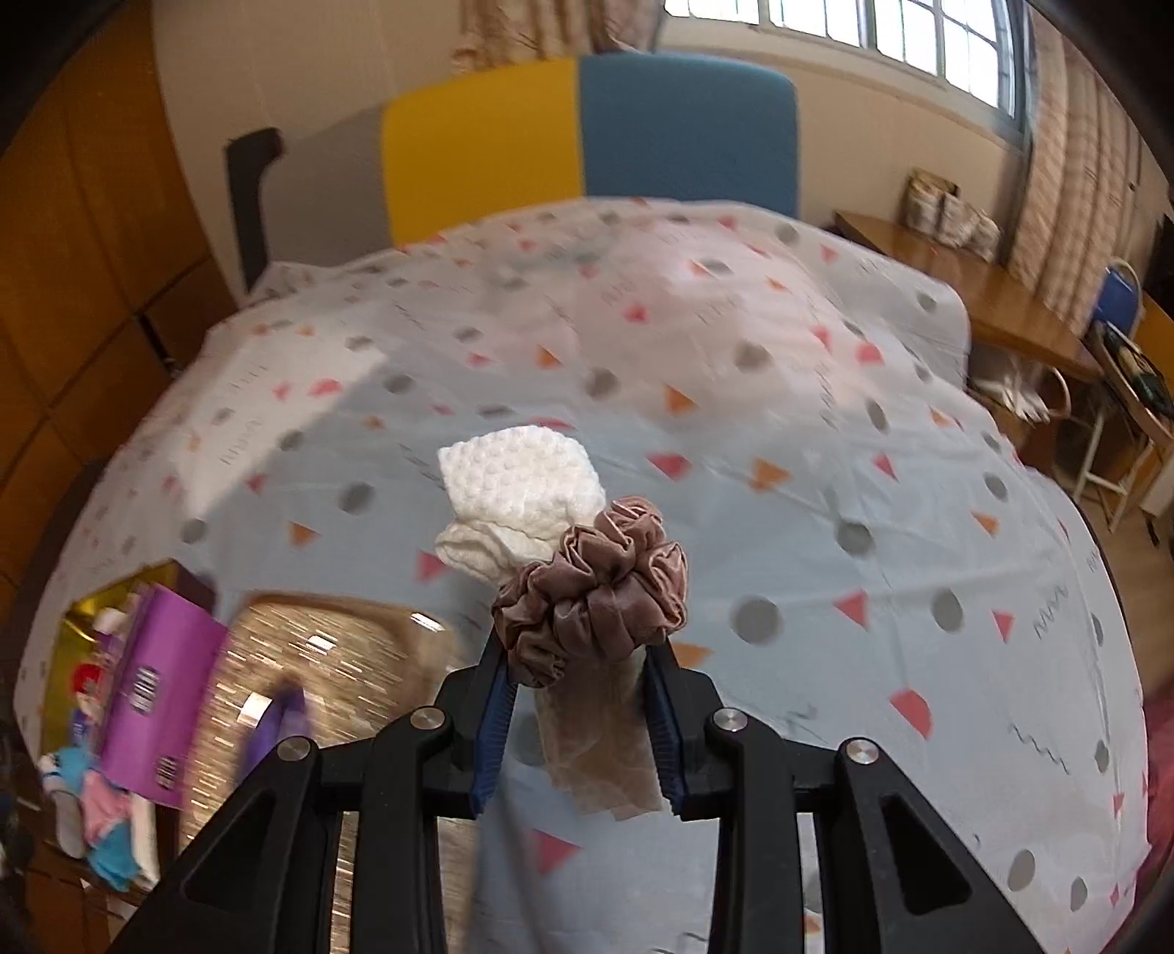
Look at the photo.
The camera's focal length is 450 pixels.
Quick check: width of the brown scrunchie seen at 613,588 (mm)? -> 30 millimetres
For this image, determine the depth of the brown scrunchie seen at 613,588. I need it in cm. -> 9.8 centimetres
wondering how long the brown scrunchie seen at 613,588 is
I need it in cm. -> 4.7 centimetres
